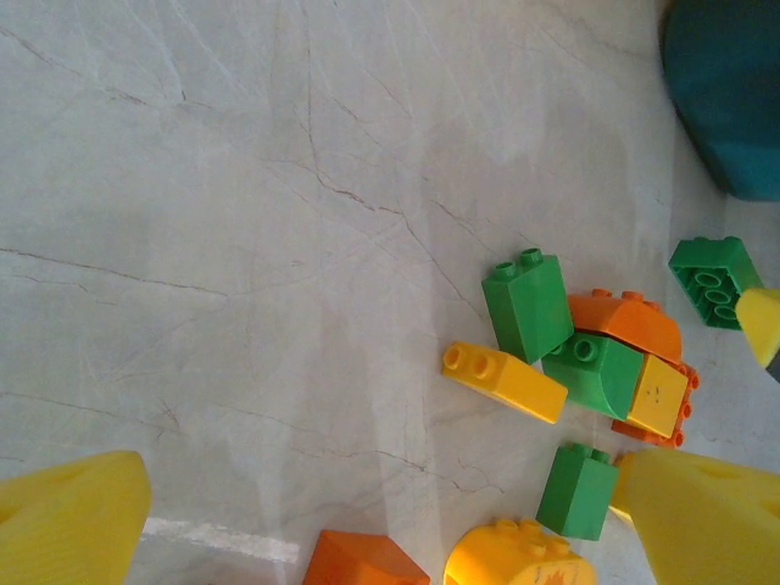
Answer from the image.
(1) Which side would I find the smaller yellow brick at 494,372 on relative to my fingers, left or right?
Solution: Right
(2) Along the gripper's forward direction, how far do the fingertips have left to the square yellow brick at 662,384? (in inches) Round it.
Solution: 5 inches
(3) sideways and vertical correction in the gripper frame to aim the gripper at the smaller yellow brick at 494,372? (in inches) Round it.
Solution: Right 2 inches; down 1 inch
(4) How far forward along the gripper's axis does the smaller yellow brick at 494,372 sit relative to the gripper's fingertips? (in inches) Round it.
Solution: 3 inches
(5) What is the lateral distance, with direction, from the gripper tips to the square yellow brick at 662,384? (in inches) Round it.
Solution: Right 5 inches
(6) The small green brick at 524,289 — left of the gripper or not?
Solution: No
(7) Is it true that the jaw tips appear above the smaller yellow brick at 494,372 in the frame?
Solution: No
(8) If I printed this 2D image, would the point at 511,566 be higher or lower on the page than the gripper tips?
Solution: Lower
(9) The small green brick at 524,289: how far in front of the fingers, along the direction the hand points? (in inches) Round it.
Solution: 4 inches
